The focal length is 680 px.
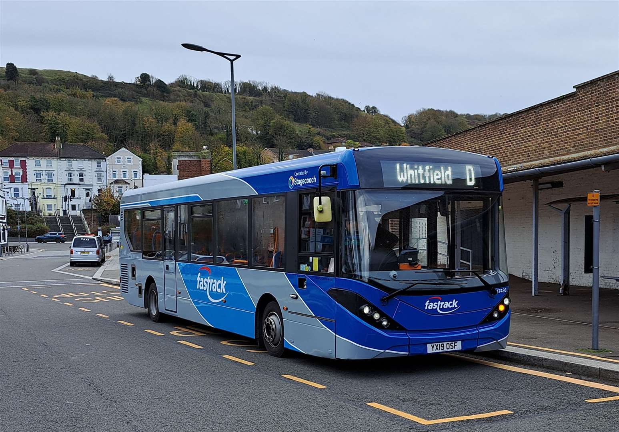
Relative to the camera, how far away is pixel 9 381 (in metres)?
8.59

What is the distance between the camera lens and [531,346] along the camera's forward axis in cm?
990

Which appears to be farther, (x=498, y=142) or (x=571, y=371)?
(x=498, y=142)

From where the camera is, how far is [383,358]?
9633 mm

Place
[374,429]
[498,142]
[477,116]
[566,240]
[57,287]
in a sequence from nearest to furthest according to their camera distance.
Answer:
1. [374,429]
2. [566,240]
3. [498,142]
4. [57,287]
5. [477,116]

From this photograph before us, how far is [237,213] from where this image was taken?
11.1m

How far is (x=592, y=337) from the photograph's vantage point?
9.21m

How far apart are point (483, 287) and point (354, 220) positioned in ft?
6.41

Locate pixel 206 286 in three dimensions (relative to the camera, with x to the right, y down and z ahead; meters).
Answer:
(-1.83, 1.25, 12.08)

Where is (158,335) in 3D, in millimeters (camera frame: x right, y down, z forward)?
(-2828, 2231, 12766)

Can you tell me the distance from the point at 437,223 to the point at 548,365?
2.38 metres

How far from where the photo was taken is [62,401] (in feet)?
24.5

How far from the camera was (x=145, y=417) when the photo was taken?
6637 millimetres

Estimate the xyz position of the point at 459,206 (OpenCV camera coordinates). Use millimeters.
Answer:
(1964, -128, 8891)

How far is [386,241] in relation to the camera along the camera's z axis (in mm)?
8258

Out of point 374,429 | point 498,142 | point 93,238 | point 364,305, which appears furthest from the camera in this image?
point 93,238

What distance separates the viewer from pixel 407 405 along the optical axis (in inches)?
275

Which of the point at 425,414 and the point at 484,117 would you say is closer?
the point at 425,414

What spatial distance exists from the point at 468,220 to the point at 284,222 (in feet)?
8.34

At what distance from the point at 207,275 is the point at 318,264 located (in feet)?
12.1

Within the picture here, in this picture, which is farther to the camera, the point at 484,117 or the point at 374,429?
the point at 484,117

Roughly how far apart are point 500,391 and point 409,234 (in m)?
2.11

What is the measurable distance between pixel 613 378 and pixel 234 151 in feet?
55.6
